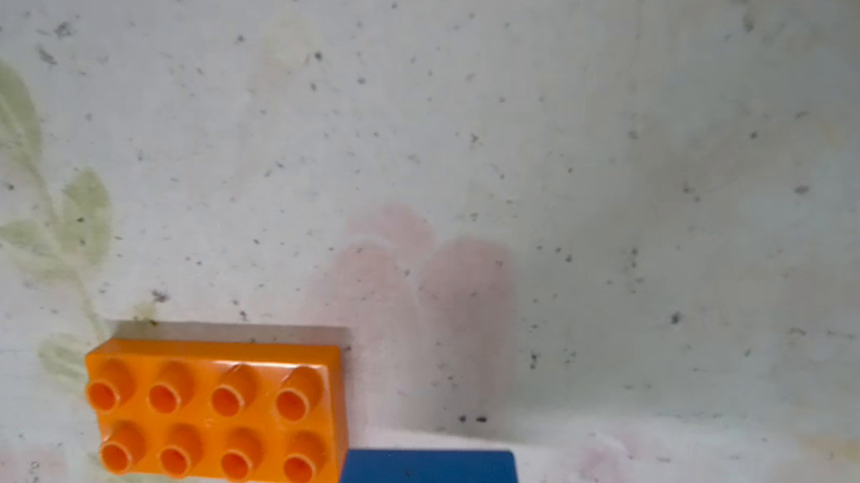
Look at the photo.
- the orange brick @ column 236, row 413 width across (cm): 3.3
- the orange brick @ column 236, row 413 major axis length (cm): 6.1
